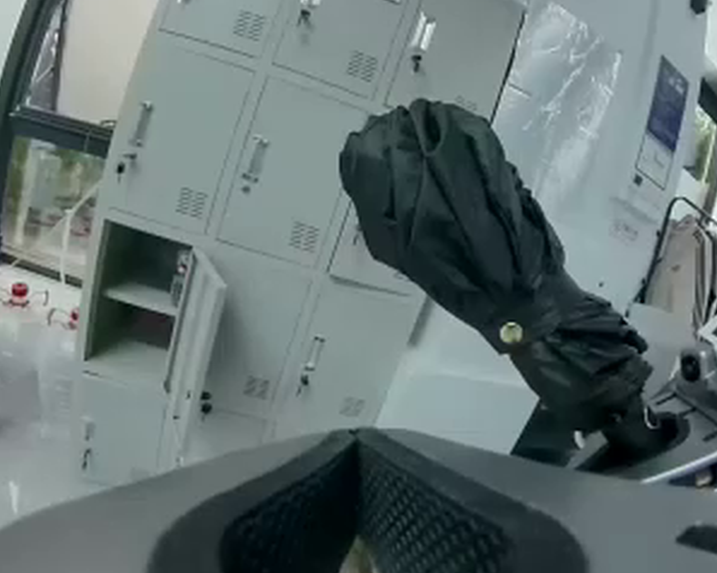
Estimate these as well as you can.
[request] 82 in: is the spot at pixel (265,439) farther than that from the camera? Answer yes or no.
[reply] no
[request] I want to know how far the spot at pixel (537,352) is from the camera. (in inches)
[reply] approximately 7 in
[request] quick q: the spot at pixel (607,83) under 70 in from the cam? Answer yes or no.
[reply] yes
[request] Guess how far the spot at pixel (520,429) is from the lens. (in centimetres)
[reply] approximately 119 cm
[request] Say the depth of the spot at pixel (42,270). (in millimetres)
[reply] approximately 1425 mm
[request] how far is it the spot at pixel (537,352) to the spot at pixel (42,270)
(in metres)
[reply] approximately 2.06 m
